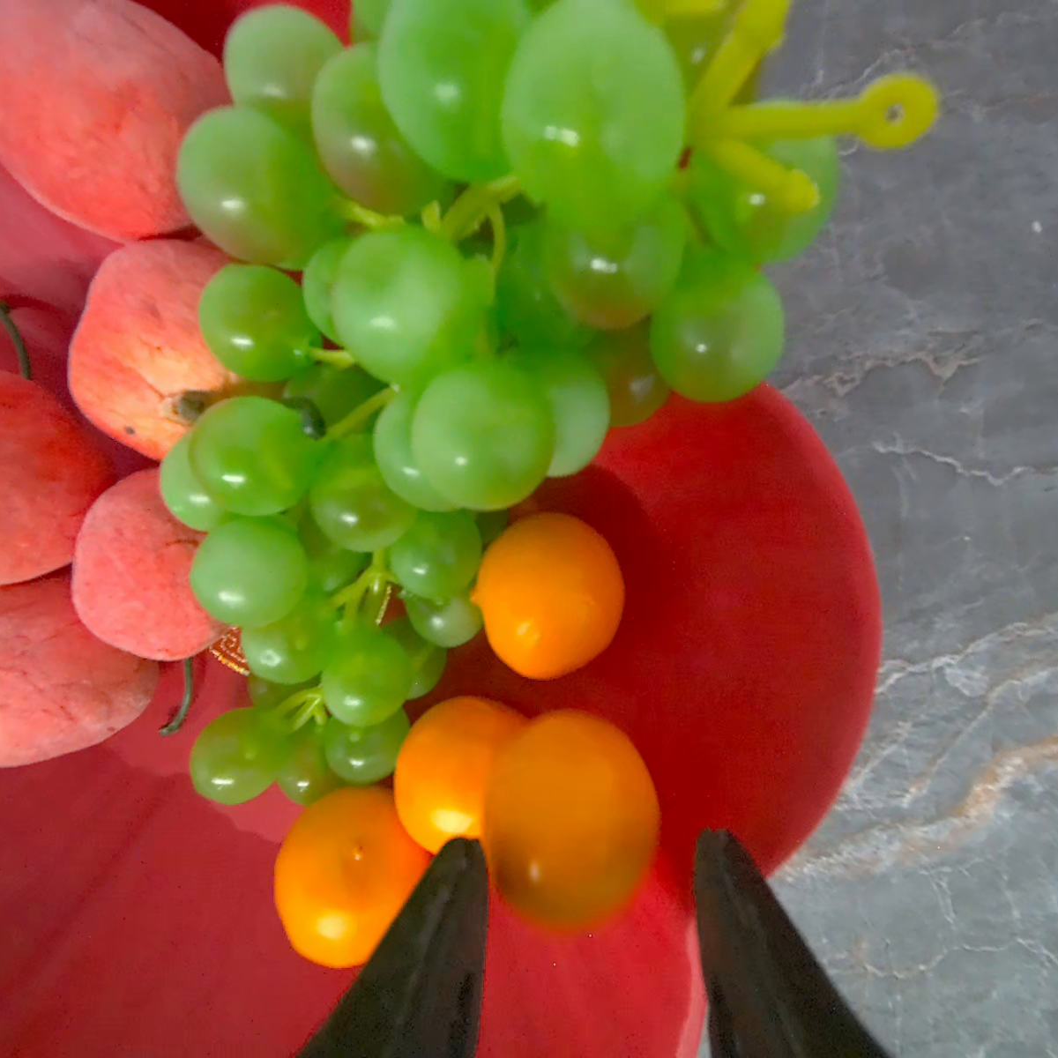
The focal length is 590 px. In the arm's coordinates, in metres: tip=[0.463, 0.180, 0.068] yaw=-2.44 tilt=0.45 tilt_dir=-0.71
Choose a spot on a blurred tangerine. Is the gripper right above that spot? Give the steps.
Blurred tangerine: pixel (571, 816)
Spot straight below the gripper: (593, 866)
Error right in the image ~ -0.004 m
Error up in the image ~ 0.007 m
Image right, in the arm's axes = (cos(yaw), sin(yaw)) = (cos(-2.44), sin(-2.44)) = (-0.764, -0.645)
Image up, in the arm's axes = (-sin(yaw), cos(yaw)) = (0.645, -0.764)
Move = error right * image right + error up * image up = -0.004 * (-0.764, -0.645) + 0.007 * (0.645, -0.764) = (0.008, -0.003) m
Target = tip + move = (0.463, 0.180) + (0.008, -0.003) = (0.471, 0.177) m
Length of the move = sqrt(0.008**2 + (-0.003)**2) = 0.009 m
Lined up (within 0.02 m)? 0.009 < 0.02, so yes
